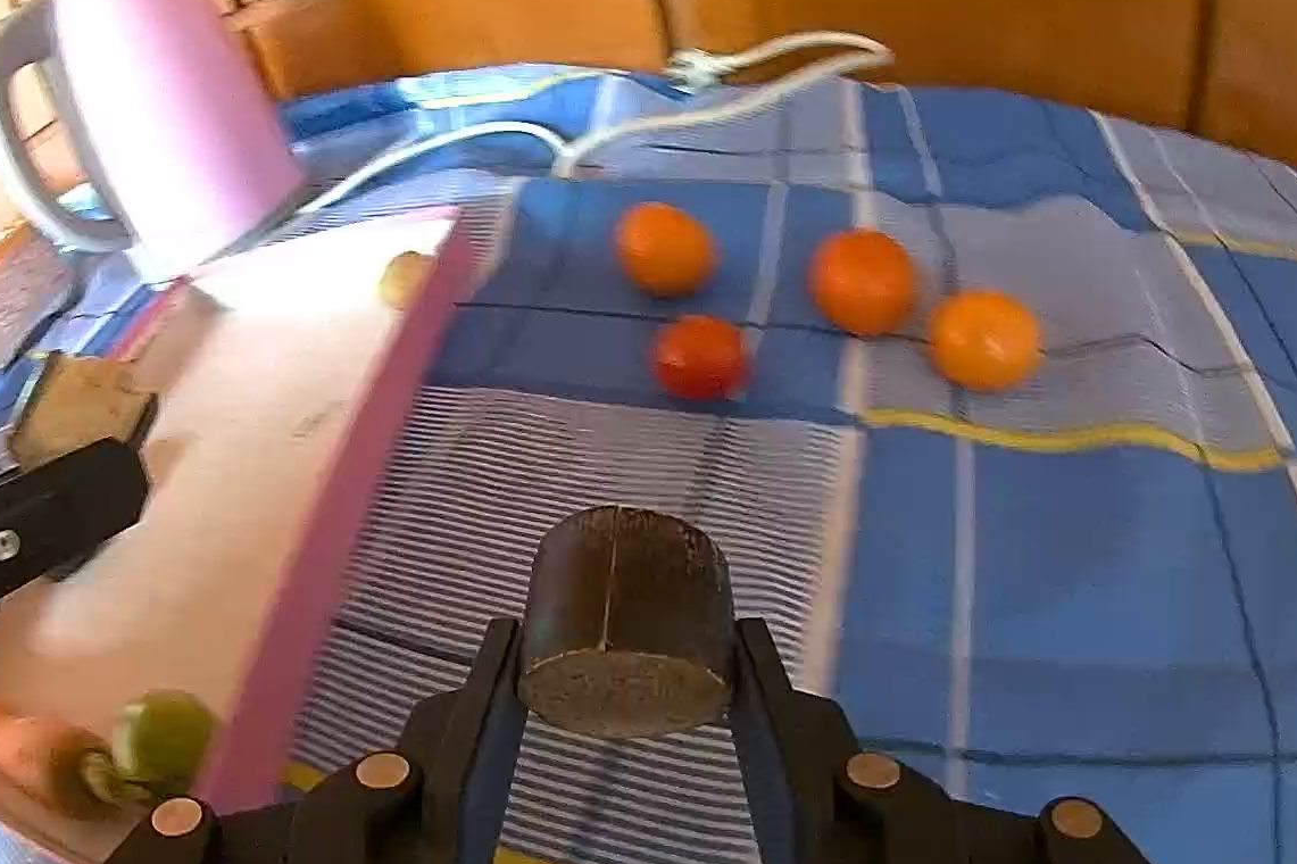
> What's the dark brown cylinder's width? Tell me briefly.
The estimated width of the dark brown cylinder is 3.2 centimeters.
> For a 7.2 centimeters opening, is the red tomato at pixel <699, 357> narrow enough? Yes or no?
Yes.
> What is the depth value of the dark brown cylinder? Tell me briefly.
Relative to the camera, the dark brown cylinder sits at a depth of 10.0 centimeters.
